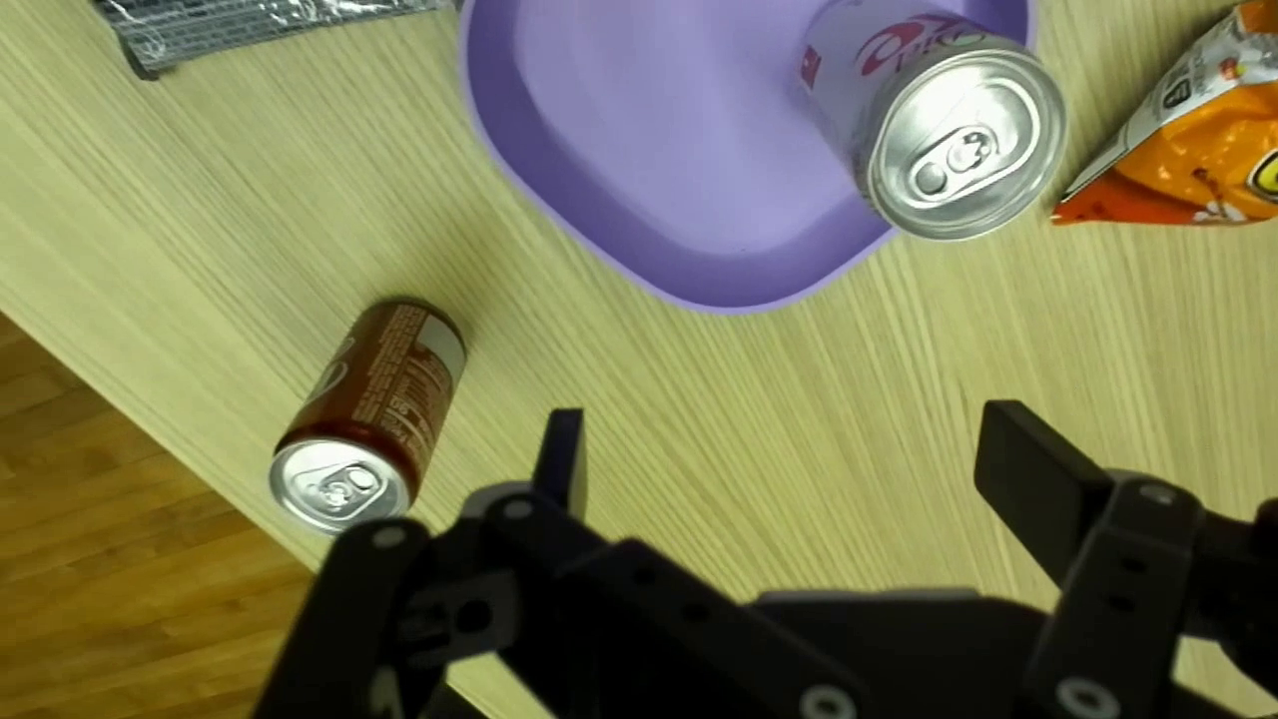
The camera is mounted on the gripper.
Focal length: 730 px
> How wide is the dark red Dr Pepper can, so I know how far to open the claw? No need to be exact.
Something like 2 inches.
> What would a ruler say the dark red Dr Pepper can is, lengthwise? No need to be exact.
around 4 inches
